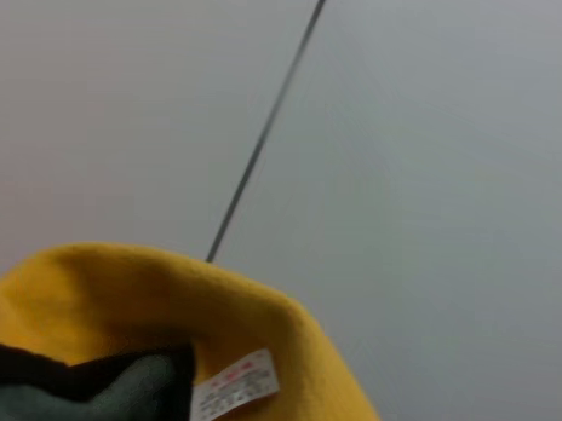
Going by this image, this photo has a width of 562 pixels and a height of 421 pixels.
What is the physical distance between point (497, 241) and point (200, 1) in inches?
10.58

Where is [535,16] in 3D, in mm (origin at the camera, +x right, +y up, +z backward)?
(190, 145, -554)

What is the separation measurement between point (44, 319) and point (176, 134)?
16.3cm

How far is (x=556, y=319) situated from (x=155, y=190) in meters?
0.32

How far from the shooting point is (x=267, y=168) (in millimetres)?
470

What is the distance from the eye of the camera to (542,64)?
0.56 meters

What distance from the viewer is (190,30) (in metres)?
0.45

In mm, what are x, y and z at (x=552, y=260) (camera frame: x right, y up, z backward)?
(208, -39, -559)

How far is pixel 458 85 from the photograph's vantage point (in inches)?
20.74

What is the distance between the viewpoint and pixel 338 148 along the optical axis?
0.49 metres

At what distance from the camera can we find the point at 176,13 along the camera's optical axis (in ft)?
1.48

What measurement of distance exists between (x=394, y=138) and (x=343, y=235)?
0.253 ft

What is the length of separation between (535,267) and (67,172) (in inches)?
13.57

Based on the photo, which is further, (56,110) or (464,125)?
(464,125)

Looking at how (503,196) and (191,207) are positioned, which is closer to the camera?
(191,207)

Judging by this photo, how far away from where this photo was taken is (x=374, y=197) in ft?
1.64

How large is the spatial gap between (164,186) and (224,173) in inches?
1.53

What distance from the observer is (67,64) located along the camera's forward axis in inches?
16.75

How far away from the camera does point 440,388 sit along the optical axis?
0.52 meters

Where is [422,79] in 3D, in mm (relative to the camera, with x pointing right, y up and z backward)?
(98, 92, -516)
